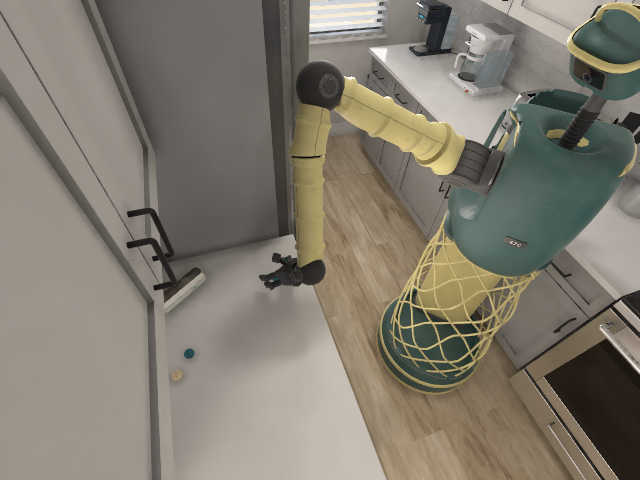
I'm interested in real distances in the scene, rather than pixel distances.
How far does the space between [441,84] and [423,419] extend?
2.02 meters

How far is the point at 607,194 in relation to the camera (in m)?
0.87

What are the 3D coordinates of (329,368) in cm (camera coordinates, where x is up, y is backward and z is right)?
(-38.5, -102.3, 2.8)

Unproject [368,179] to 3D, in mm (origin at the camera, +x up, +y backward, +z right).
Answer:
(531, -2997, 425)

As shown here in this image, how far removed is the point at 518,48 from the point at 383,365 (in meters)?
2.09

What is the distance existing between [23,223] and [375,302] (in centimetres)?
207.4

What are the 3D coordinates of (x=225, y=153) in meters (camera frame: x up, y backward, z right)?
(0.250, -0.989, -0.274)

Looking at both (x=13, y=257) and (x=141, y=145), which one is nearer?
(x=13, y=257)

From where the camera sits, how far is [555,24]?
5.082 ft

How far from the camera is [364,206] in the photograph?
2.78 metres

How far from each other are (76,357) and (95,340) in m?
0.04

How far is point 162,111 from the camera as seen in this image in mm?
843

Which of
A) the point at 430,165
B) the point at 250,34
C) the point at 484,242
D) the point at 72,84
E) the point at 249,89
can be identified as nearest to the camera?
the point at 72,84

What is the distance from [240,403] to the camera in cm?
95.1

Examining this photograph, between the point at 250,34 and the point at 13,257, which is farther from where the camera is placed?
the point at 250,34

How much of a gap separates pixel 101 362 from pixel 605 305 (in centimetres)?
165.4

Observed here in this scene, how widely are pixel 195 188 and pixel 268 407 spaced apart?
0.67 meters

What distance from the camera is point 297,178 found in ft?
2.80

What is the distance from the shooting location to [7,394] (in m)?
0.21

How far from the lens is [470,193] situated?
1.21 meters

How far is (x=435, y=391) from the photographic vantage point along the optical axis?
1.81 m

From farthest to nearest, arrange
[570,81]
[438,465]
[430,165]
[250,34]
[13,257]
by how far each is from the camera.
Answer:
[570,81] → [438,465] → [430,165] → [250,34] → [13,257]

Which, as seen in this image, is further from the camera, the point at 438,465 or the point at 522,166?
the point at 438,465
